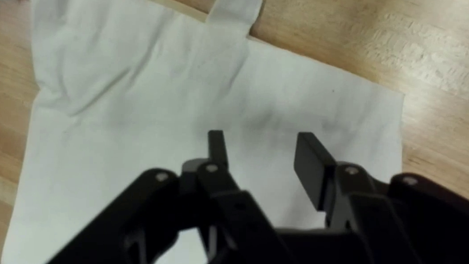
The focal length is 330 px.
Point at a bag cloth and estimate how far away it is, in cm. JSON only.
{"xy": [155, 76], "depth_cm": 19.9}
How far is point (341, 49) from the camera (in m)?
0.191
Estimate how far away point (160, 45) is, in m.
0.194
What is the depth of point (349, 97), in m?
0.174
